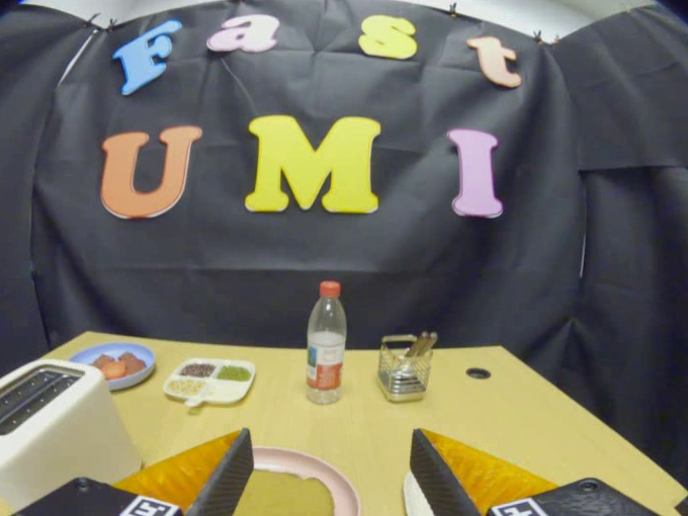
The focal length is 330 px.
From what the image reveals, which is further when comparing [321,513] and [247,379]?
[247,379]

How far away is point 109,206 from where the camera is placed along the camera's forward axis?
2.457ft

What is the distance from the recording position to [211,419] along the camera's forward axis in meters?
0.42

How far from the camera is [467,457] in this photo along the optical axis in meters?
0.10

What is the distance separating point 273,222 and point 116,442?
0.71m

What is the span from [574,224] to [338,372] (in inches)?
36.70

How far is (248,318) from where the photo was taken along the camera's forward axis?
2.755 feet

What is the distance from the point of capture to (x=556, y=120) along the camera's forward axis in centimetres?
86.6

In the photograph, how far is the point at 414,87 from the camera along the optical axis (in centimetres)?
87.6

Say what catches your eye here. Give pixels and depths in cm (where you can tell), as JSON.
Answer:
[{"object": "basket", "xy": [405, 367], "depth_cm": 51.2}, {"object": "bottle", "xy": [326, 347], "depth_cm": 48.8}, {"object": "top bread slice", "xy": [280, 505], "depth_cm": 23.4}, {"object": "counter", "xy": [387, 428], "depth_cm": 43.8}, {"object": "toaster", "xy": [37, 433]}]

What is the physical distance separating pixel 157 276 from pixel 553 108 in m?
1.43

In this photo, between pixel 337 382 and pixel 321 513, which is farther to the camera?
pixel 337 382

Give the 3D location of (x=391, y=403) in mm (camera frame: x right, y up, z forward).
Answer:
(84, -292, 519)

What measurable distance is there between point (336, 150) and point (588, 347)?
1067mm

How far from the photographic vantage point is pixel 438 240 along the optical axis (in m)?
0.91

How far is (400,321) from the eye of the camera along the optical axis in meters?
0.92

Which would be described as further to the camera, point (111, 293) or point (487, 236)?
point (487, 236)

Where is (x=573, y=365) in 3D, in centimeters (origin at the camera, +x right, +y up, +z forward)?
(80.7, -40.3, 86.8)
